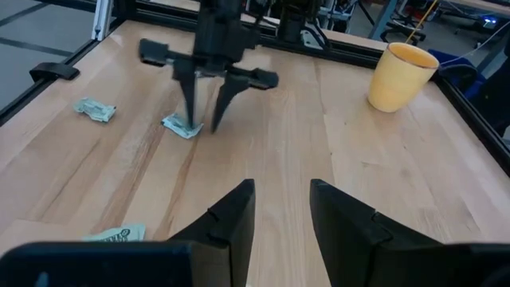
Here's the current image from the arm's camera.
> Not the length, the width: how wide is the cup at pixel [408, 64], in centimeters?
8.2 cm.
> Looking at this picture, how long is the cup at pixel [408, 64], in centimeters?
12.1 cm.
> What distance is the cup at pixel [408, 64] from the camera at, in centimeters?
40.4 cm.
